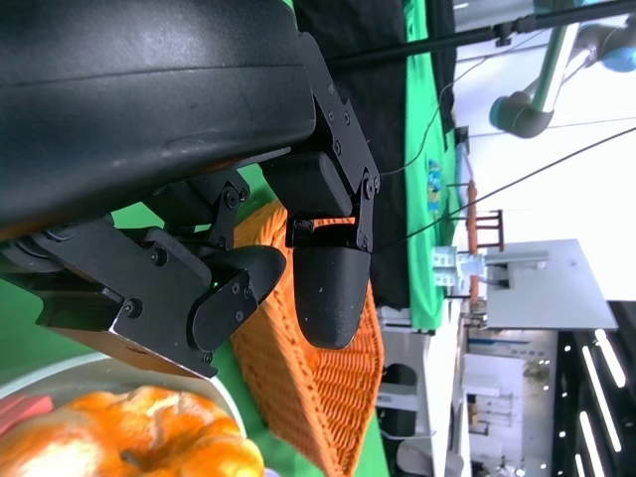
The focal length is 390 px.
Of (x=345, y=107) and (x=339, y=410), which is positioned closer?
(x=345, y=107)

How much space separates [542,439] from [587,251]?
3757 millimetres

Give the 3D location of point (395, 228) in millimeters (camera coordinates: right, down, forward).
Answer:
(162, -26, 899)

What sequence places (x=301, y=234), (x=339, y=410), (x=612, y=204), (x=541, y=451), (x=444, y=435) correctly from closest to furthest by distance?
(x=301, y=234), (x=339, y=410), (x=444, y=435), (x=612, y=204), (x=541, y=451)

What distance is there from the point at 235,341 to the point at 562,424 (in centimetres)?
570.7

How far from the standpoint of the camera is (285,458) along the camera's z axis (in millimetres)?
426

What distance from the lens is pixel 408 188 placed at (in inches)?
33.64

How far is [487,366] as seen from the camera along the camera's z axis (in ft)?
16.05

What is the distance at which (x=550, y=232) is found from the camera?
1.98 m

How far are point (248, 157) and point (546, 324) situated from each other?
1339 millimetres

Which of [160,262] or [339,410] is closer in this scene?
[160,262]

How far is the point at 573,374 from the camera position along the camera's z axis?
4.62 metres

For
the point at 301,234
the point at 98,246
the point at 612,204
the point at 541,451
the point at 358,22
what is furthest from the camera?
the point at 541,451

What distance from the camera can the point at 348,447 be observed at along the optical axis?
408mm

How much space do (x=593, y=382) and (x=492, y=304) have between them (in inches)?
174.69

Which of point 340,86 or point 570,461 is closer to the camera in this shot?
point 340,86

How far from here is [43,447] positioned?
12.7cm

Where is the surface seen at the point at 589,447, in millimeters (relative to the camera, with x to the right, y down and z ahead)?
(3195, 2509, 4617)

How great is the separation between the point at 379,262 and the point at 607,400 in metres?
5.30

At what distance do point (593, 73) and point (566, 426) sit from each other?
15.276ft

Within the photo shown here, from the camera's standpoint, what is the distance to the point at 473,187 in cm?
119.9

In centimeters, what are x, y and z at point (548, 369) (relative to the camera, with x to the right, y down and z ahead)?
(268.1, 155.7, 461.0)

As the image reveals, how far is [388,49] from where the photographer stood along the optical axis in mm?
710
